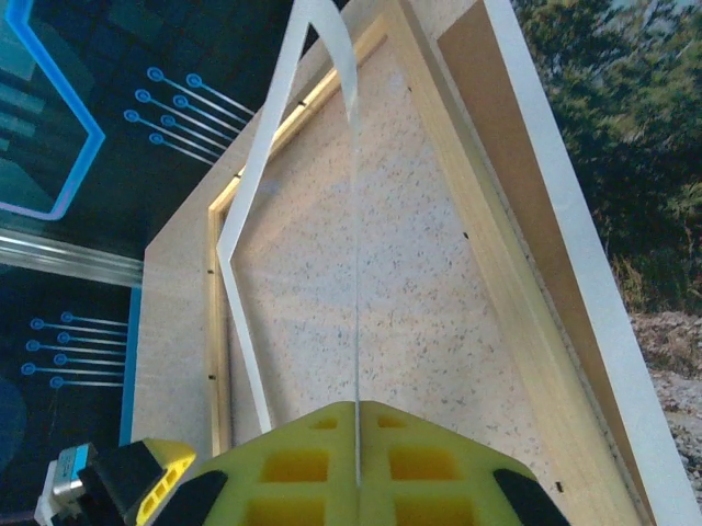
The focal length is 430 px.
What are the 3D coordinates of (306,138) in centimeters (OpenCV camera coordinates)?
(-4.9, -13.7, 45.7)

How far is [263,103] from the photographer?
1.825ft

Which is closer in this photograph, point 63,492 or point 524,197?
point 524,197

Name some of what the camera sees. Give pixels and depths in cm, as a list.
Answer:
- brown board [482,77]: 30.0 cm

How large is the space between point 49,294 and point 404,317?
2.224 ft

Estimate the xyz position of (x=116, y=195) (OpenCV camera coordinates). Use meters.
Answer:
(-0.363, -0.111, 0.657)

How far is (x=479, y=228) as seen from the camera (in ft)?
0.887

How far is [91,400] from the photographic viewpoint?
0.680 meters

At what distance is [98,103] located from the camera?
52.0 centimetres

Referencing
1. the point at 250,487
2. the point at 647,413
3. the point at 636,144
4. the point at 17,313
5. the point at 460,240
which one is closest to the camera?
the point at 250,487

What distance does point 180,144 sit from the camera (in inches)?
23.28

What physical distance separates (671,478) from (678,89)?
18.0 centimetres

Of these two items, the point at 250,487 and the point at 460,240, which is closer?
the point at 250,487

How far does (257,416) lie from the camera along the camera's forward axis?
0.405 meters

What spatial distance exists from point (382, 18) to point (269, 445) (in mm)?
408

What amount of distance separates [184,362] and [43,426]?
27.3 centimetres

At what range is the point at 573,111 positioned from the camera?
0.806 ft

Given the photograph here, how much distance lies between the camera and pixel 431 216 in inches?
12.05
